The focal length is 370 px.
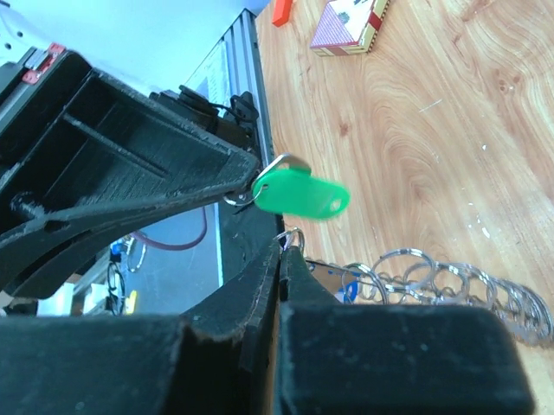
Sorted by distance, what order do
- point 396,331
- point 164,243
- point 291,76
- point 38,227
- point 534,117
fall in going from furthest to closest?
1. point 164,243
2. point 291,76
3. point 534,117
4. point 38,227
5. point 396,331

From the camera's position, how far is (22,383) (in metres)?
0.032

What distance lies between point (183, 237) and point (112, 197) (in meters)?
0.509

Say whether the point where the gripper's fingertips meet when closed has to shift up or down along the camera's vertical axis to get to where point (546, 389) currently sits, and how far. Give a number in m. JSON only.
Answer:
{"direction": "down", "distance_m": 0.097}

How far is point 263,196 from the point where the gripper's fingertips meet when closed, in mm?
23

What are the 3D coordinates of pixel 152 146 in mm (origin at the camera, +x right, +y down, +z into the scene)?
(-51, -25, 157)

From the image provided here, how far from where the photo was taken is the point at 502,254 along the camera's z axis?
0.856 ft

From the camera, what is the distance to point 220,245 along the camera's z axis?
0.552m

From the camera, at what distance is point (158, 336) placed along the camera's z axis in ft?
0.115

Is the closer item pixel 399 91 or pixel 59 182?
pixel 59 182

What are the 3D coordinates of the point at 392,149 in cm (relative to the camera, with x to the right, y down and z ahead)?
(11.5, -5.8, 36.1)

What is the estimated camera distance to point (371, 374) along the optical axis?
30 mm

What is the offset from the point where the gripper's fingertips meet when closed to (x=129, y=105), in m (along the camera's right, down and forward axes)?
(-0.066, -0.062, 0.014)

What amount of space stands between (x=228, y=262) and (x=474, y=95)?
0.362 metres

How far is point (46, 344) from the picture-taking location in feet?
0.111

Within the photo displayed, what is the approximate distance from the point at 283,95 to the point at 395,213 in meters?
0.271

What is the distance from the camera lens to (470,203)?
28.8cm

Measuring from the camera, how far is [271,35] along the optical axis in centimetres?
60.0

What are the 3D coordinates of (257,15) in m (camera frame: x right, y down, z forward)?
(-0.036, -0.359, 0.692)

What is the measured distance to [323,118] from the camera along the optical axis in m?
0.451

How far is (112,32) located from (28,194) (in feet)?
2.199

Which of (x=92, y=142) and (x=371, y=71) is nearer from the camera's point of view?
(x=92, y=142)

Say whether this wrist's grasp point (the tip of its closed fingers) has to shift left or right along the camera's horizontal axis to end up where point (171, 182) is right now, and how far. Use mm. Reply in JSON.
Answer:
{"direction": "left", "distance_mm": 44}

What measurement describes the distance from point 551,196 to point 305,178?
0.205m

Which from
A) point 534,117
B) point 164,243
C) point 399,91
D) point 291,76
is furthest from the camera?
point 164,243

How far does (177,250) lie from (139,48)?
0.409 meters
